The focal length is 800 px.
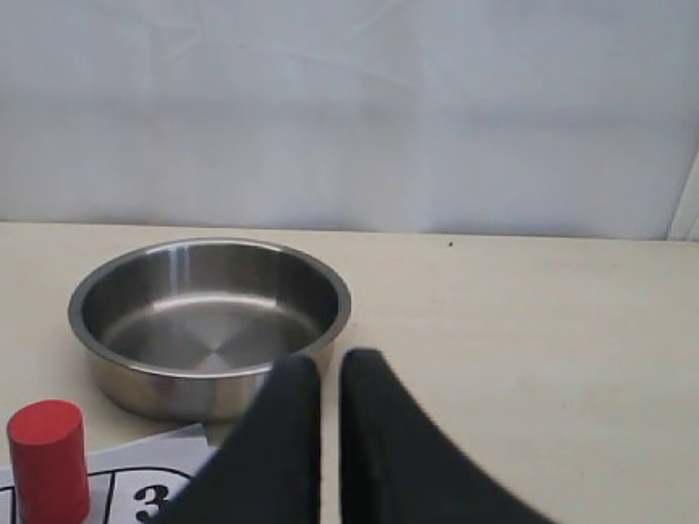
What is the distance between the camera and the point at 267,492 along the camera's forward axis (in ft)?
0.255

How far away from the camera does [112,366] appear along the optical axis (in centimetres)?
43.9

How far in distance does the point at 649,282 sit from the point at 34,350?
19.12 inches

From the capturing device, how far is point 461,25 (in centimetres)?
62.7

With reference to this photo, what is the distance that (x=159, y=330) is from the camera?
548mm

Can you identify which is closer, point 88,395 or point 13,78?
point 88,395

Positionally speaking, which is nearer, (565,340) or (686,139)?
(565,340)

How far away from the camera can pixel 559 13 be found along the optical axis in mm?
628

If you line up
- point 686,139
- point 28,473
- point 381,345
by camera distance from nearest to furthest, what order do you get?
point 28,473 → point 381,345 → point 686,139

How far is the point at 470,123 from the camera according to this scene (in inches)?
26.54

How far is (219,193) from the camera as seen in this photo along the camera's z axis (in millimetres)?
694

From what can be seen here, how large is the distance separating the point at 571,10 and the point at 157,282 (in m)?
0.380

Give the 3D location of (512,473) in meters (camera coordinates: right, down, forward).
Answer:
(0.088, 0.115, 0.451)

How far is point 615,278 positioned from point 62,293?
44.5cm

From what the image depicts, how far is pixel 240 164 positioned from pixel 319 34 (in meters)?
0.131

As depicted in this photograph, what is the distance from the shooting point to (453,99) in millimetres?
661

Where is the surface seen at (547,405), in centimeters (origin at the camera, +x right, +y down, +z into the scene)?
(12.3, 8.9, 51.3)

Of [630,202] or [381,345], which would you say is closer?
[381,345]

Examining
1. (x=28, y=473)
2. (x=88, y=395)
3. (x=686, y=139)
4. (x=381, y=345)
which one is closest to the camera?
(x=28, y=473)

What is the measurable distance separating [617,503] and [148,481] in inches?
9.69

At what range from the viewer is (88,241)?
66.8 cm

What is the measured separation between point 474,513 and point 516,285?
59.8 cm

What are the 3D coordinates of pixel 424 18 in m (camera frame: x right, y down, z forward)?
(0.059, -0.191, 0.622)
